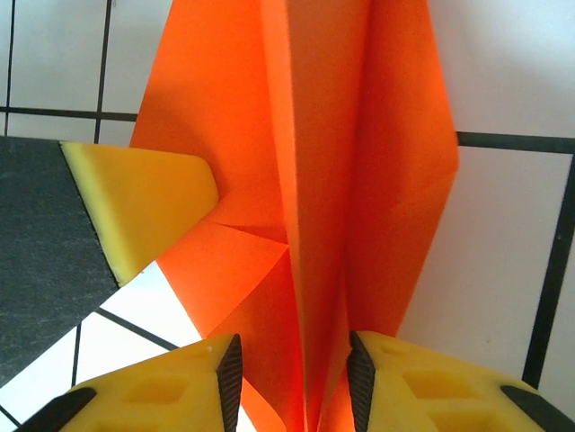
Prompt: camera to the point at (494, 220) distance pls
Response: roughly 9.7 cm

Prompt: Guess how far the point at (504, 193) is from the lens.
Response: roughly 9.6 cm

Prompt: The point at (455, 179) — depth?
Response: roughly 10.1 cm

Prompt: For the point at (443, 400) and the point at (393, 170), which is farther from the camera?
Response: the point at (393, 170)

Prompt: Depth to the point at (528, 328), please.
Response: roughly 9.3 cm

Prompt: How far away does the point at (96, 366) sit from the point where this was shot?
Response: roughly 18.7 cm

